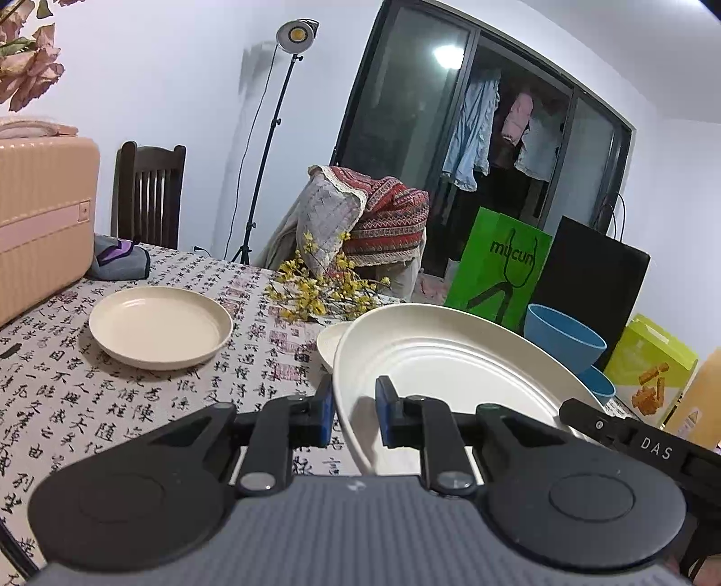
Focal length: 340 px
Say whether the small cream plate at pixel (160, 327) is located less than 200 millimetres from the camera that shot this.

Nope.

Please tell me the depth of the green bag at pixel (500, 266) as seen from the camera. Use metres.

That's 0.679 metres.

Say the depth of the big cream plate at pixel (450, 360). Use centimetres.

21.2 centimetres or so.

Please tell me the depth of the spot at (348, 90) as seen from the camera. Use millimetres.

It's 1687 millimetres away.

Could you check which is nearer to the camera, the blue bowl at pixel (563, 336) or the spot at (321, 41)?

The nearer one is the blue bowl at pixel (563, 336).

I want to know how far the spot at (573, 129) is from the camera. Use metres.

The depth is 1.988 metres.

